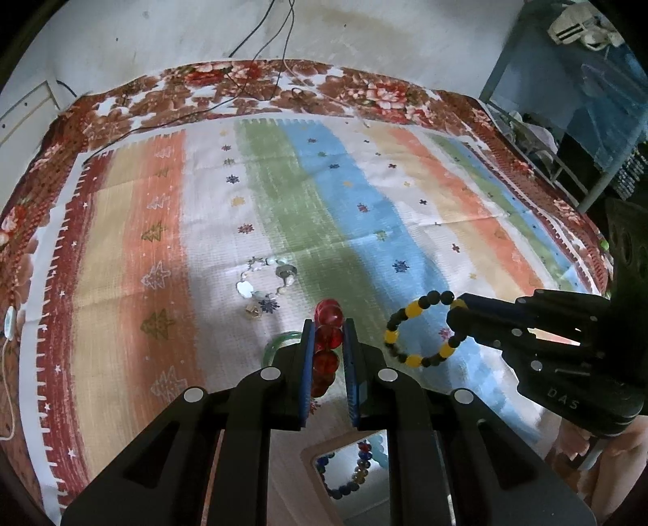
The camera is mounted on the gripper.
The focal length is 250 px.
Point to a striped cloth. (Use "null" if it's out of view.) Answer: (365, 211)
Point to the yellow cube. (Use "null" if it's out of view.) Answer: null
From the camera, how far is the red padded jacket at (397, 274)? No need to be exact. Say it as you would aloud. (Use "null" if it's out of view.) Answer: null
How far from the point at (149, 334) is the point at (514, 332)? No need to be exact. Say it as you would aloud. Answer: thirteen inches
